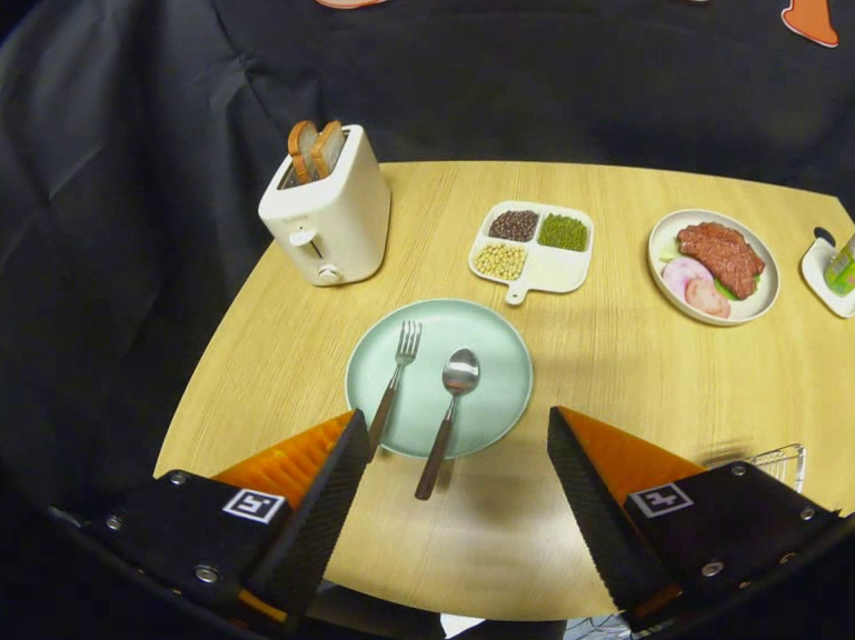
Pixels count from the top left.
**Question:** Is the white dish near (752, 307) closer to the image's left edge than to its right edge?
**Answer:** no

**Question:** Suppose the right side of the image were blacked out. Would the part of the white dish near (752, 307) be hidden?
**Answer:** yes

